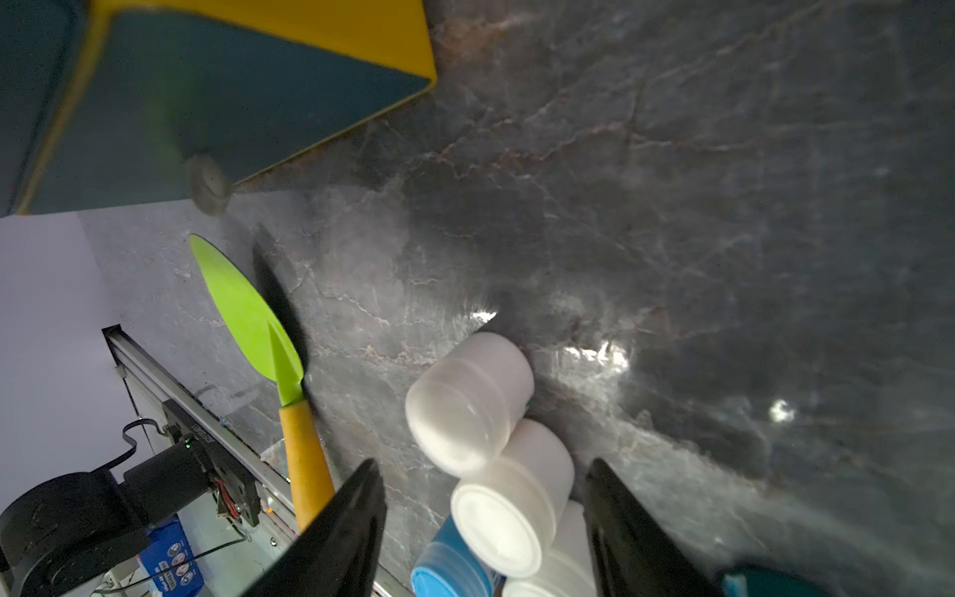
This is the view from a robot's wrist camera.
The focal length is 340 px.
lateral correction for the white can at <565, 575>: right
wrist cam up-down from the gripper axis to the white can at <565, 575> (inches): down: 1.4
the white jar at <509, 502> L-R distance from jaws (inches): right: 0.3
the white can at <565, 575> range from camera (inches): 4.2
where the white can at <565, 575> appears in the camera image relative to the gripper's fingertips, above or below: below
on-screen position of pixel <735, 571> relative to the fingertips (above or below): below
